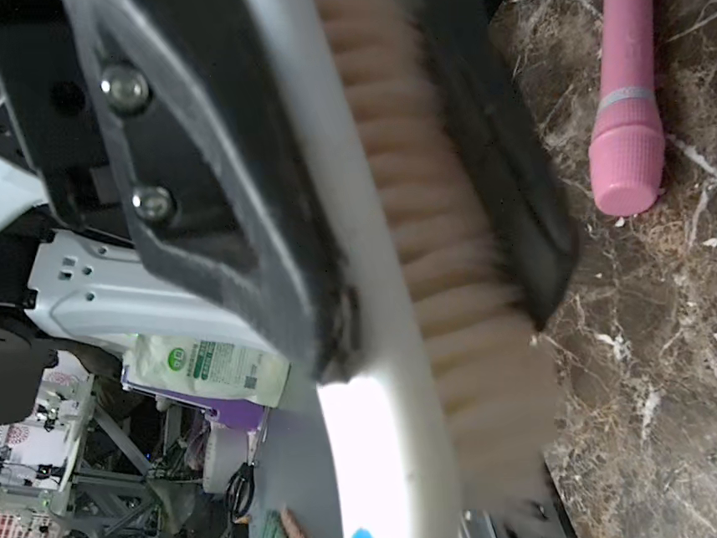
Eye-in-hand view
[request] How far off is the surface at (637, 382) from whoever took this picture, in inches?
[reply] Along the camera's viewing axis, the surface at (637, 382) is 13.1 in out.
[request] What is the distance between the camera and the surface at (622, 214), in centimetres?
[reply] The range from the camera to the surface at (622, 214) is 37.1 cm.
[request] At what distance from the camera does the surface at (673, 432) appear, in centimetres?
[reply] Measured from the camera, the surface at (673, 432) is 30.4 cm away.
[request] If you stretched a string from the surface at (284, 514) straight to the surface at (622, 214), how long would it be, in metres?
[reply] Measured point to point, the surface at (284, 514) and the surface at (622, 214) are 0.518 m apart.
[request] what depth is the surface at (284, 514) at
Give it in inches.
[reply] The surface at (284, 514) sits 26.7 in from the camera.
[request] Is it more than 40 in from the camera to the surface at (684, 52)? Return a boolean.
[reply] false
